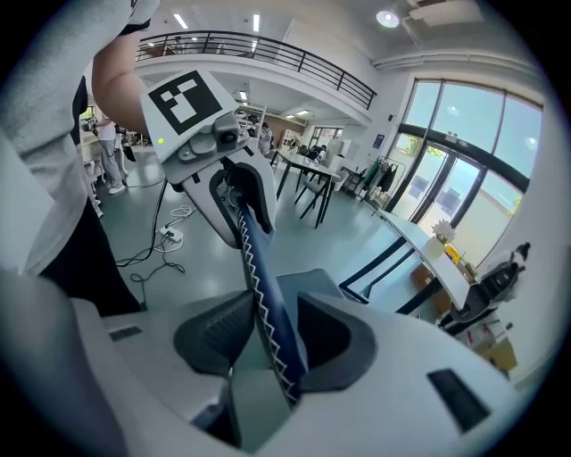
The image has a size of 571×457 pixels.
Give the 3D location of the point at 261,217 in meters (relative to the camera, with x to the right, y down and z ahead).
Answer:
(-0.020, -0.012, 0.160)

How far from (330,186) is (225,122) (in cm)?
171.9

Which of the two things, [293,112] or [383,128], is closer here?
[383,128]

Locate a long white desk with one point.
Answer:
(419, 236)

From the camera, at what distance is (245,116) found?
3.15 meters

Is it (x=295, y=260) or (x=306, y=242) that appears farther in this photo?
(x=306, y=242)

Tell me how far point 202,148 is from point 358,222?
2.94m

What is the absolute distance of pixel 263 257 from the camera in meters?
0.11

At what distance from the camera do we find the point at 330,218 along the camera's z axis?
227.0cm

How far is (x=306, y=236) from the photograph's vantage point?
1.65 metres

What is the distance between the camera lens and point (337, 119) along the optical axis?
4.32m

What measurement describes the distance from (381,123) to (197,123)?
528.8 centimetres

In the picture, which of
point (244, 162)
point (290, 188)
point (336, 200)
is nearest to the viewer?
point (244, 162)

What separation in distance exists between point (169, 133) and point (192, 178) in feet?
0.16

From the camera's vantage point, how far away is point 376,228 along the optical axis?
8.498 ft

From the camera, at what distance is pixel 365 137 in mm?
3570

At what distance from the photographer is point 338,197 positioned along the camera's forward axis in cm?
347.6

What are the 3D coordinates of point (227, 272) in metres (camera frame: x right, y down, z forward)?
(-0.395, 0.353, 0.981)
